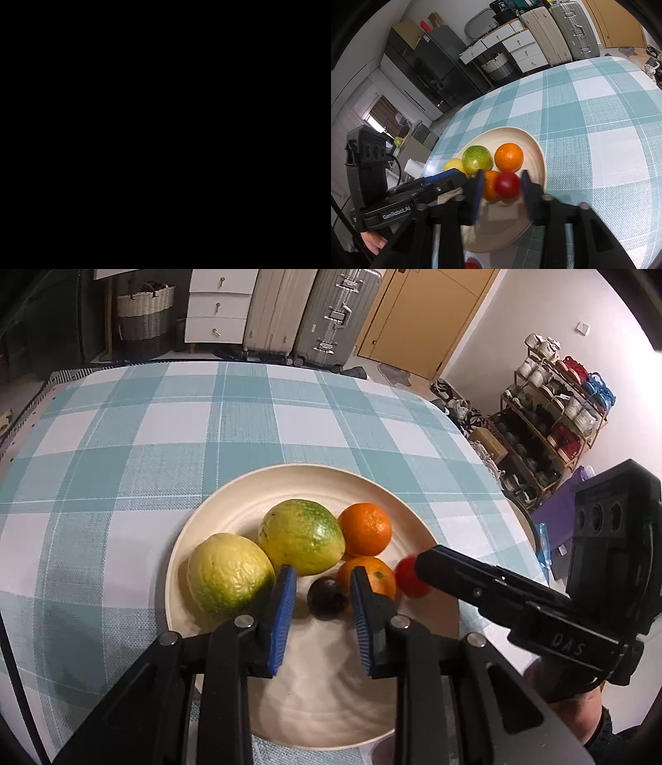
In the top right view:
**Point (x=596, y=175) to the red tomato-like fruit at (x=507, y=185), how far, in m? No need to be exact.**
0.10 meters

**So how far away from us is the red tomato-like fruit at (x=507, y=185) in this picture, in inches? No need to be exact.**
5 inches

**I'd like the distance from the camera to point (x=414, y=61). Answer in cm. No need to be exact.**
150 centimeters

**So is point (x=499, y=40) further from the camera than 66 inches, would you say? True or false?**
false

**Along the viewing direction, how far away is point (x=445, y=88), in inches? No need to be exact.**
78 inches

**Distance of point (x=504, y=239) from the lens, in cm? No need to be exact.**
11 centimeters

